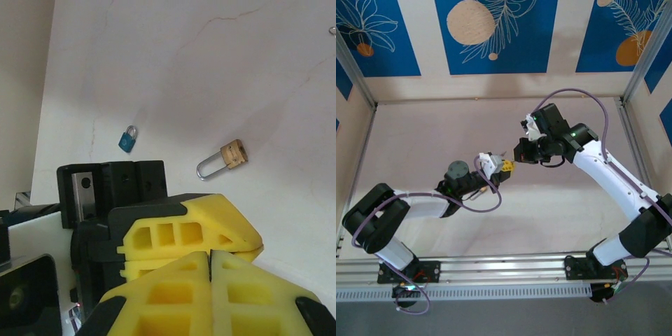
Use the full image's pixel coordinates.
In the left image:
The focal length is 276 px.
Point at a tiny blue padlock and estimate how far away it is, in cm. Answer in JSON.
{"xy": [128, 142], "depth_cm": 43.6}
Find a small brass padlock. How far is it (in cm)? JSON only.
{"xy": [233, 155], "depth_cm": 33.2}
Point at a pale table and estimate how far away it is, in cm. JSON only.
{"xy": [320, 126], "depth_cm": 28.9}
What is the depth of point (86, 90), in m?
0.508
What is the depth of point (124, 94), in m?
0.452
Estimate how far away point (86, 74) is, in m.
0.507
